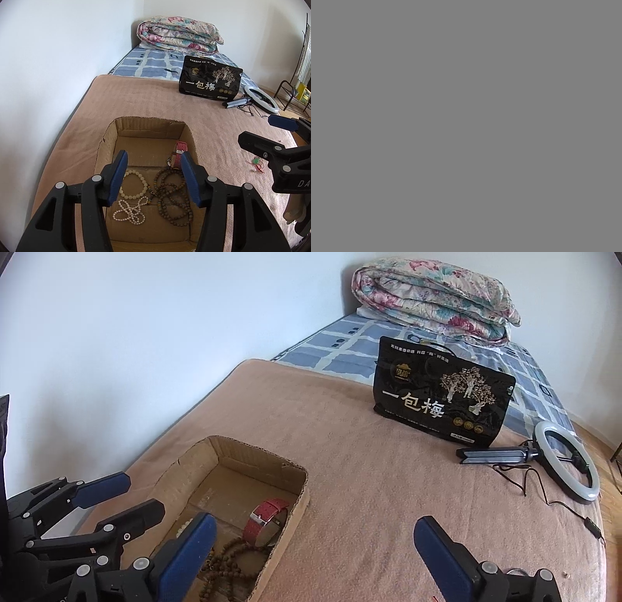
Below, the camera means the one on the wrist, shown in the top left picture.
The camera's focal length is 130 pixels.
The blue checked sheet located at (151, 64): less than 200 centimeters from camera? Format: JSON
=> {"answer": true}
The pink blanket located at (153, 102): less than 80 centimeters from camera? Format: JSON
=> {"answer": true}
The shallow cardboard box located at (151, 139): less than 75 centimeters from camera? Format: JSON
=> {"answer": true}
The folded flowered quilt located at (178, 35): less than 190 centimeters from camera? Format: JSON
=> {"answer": true}
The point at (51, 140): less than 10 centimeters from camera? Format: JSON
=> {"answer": false}
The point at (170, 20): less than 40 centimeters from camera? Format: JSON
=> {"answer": false}
